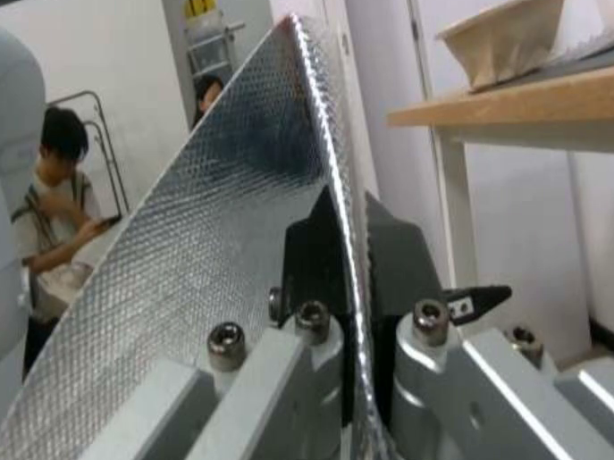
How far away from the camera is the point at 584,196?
124.0 centimetres

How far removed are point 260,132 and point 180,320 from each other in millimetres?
58

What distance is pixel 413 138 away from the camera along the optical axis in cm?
122.4

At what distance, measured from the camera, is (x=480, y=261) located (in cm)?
129.1

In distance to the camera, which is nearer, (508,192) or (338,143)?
(338,143)

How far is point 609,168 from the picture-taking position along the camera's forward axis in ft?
3.712

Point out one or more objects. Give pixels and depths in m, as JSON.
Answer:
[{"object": "foil sheet", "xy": [237, 168], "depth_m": 0.155}]

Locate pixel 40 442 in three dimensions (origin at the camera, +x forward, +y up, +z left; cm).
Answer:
(13.7, -5.0, 8.3)

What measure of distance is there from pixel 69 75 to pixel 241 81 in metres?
3.320

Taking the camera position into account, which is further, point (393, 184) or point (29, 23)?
point (29, 23)

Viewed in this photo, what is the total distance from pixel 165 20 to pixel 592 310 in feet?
9.194

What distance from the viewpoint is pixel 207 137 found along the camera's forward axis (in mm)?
151

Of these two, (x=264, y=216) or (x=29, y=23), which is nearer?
(x=264, y=216)

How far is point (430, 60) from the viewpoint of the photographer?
1159 millimetres

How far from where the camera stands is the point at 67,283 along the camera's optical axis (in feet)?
4.957

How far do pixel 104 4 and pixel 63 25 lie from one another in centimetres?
29.4

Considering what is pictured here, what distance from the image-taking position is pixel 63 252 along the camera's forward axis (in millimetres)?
1618

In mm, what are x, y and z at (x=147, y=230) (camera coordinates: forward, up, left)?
(152, 0, 56)
